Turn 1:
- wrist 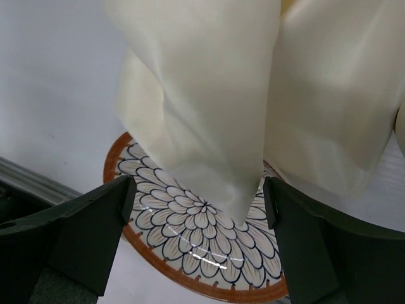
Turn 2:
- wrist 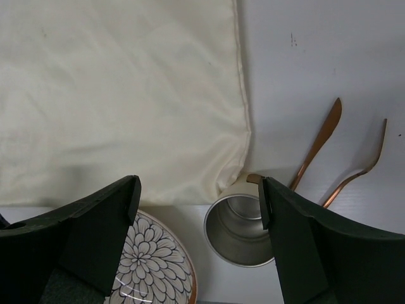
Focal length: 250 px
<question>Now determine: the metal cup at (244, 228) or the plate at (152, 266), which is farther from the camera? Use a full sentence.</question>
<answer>Between the metal cup at (244, 228) and the plate at (152, 266), the greater distance from the camera belongs to the plate.</answer>
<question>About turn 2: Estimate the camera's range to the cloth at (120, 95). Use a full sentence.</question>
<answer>As far as I can tell, the cloth at (120, 95) is 0.317 m from the camera.</answer>
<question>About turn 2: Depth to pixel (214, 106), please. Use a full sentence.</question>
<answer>The distance between the camera and pixel (214, 106) comes out to 0.294 m.</answer>
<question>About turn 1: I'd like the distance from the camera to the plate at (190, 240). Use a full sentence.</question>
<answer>The distance between the camera and the plate at (190, 240) comes out to 0.284 m.</answer>
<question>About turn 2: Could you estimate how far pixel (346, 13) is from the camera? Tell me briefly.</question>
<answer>The distance from the camera to pixel (346, 13) is 0.240 m.</answer>
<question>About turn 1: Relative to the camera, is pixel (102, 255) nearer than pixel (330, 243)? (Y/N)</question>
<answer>N</answer>
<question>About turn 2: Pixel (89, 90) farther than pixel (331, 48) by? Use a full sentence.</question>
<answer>With pixel (331, 48) set to zero depth, pixel (89, 90) sits at 0.075 m.</answer>
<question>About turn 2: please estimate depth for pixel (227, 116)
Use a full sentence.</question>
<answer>Seen from the camera, pixel (227, 116) lies at a depth of 0.293 m.</answer>
